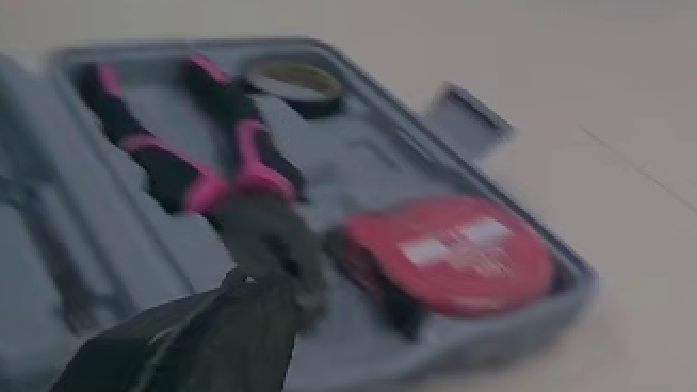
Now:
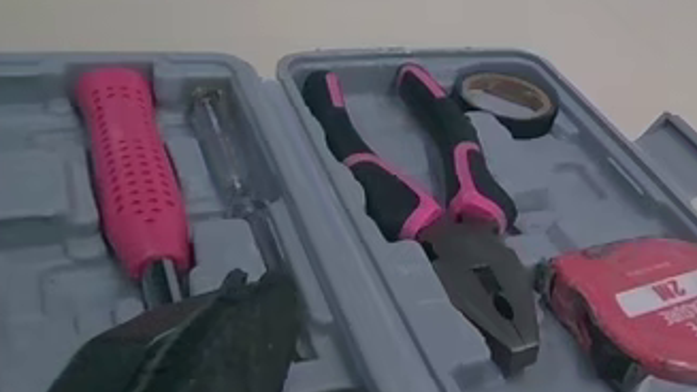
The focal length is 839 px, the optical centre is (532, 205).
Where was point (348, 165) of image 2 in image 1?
[127, 149]
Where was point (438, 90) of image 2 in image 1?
[221, 77]
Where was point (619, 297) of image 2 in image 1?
[406, 249]
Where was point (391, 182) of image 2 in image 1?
[173, 162]
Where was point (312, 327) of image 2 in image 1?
[90, 299]
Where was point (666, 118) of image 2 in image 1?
[448, 89]
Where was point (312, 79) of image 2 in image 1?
[85, 72]
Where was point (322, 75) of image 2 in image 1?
[95, 67]
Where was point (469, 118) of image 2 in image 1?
[255, 101]
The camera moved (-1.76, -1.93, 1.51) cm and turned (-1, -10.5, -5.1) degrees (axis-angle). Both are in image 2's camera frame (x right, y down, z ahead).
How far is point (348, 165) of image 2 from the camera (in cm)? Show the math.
Match in image 1: (127, 149)
Lens distortion: small
With the camera's turn undone = (127, 149) rotated by (1, 10.5, 5.1) degrees = (309, 112)
Parallax in y = 112 − 165 = -53 px
Pixels from centre = 112 − 205 = -93 px
Depth = (focal length × move down − pixels from centre × move ahead) / parallax = (839 × (-1.93) − (-93) × 1.51) / (-53) = (-1619.27 − (-140.43)) / (-53) = -1478.84 / (-53) = 27.9 cm
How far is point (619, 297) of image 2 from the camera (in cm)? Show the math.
Match in image 1: (406, 249)
Lens distortion: small
With the camera's turn undone = (406, 249) rotated by (1, 10.5, 5.1) degrees = (558, 229)
Parallax in y = 229 − 297 = -68 px
Pixels from centre = 229 − 205 = 24 px
Depth = (focal length × move down − pixels from centre × move ahead) / parallax = (839 × (-1.93) − 24 × 1.51) / (-68) = (-1619.27 − 36.24) / (-68) = -1655.51 / (-68) = 24.3 cm
